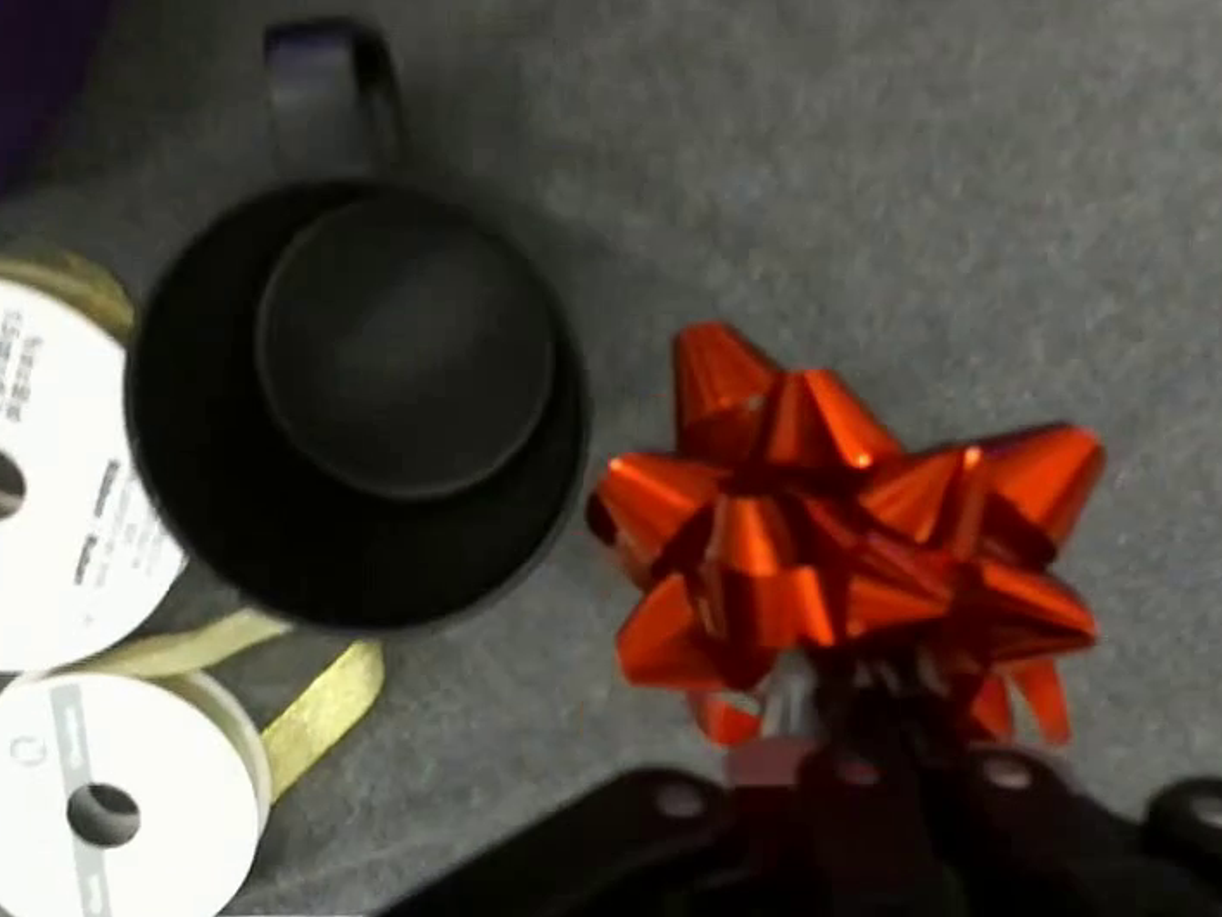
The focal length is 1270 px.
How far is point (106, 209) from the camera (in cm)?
31.0
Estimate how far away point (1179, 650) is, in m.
0.359
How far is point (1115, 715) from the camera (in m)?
0.365
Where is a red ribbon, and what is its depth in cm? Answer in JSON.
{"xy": [856, 527], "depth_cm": 15.0}
